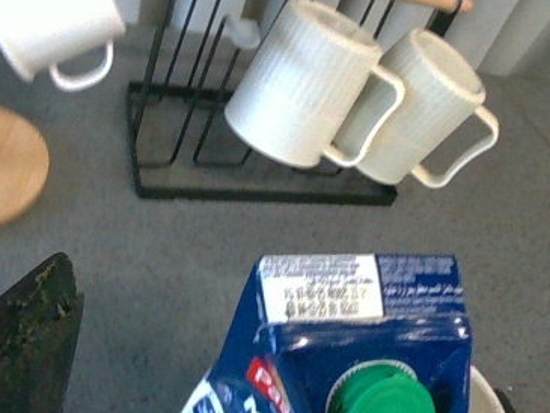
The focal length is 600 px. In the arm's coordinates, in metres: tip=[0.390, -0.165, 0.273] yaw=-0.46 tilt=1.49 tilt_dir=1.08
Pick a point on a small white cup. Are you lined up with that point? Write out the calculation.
Small white cup: at (51, 11)
Where the gripper would land if it went straight down: below the picture
Gap right in the picture ~ -0.102 m
Gap up in the picture ~ 0.248 m
Picture right, in the arm's axes = (cos(yaw), sin(yaw)) = (cos(-0.46), sin(-0.46)) = (0.896, -0.444)
Picture up, in the arm's axes = (-sin(yaw), cos(yaw)) = (0.444, 0.896)
Move = gap right * picture right + gap up * picture up = -0.102 * (0.896, -0.444) + 0.248 * (0.444, 0.896) = (0.019, 0.267) m
Goal = tip + move = (0.390, -0.165) + (0.019, 0.267) = (0.409, 0.102) m
Distance to move = sqrt(0.019**2 + 0.267**2) = 0.268 m
Lined up (within 0.02 m)? 0.268 >= 0.02, so no
